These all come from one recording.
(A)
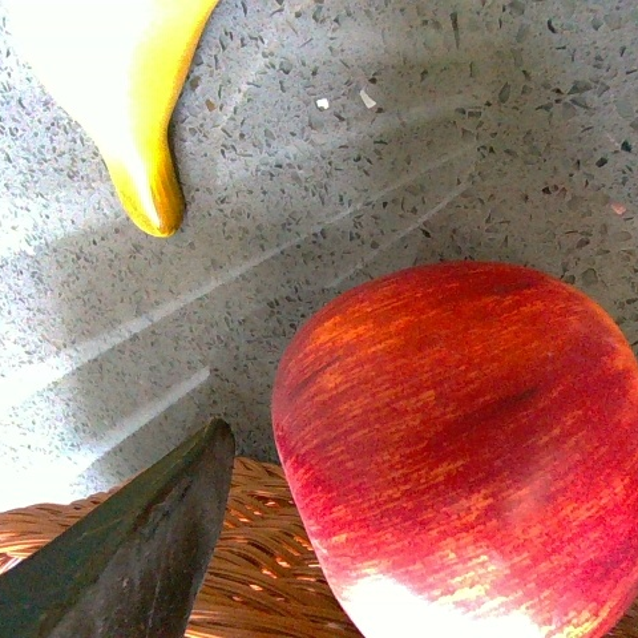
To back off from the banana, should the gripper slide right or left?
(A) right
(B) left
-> (A)
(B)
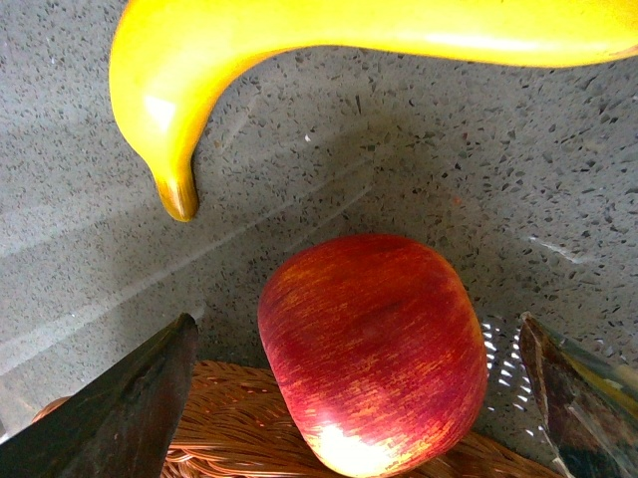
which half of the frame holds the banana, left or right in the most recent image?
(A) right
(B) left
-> (B)
